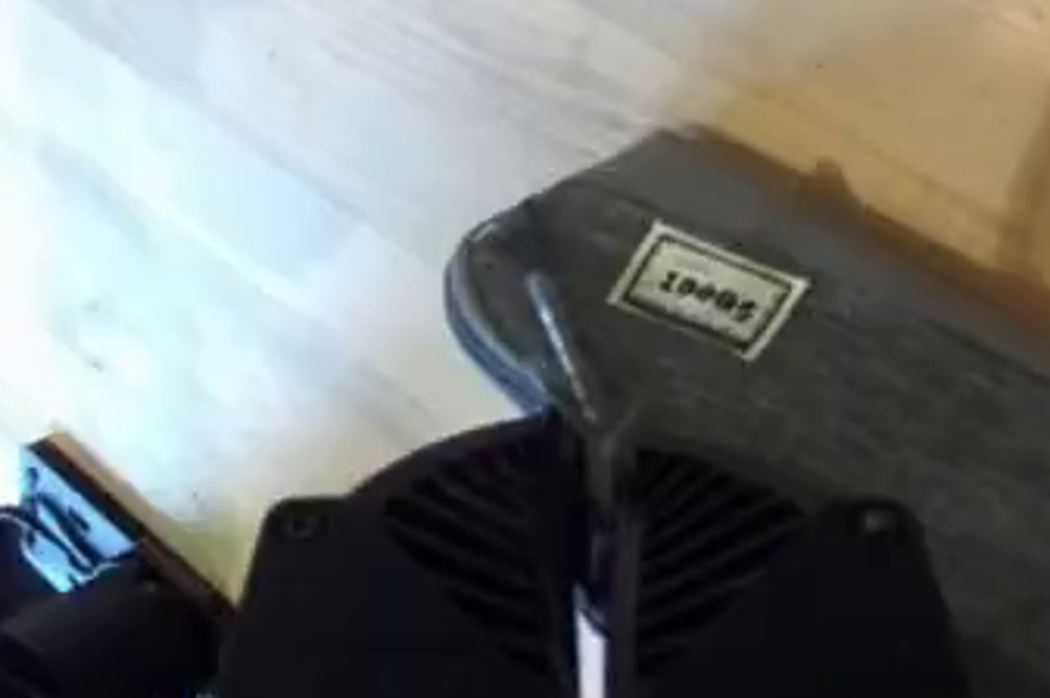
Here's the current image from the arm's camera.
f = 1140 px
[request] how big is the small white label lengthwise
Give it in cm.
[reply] 3.4cm.
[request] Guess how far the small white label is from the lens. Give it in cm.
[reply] 23.0cm.
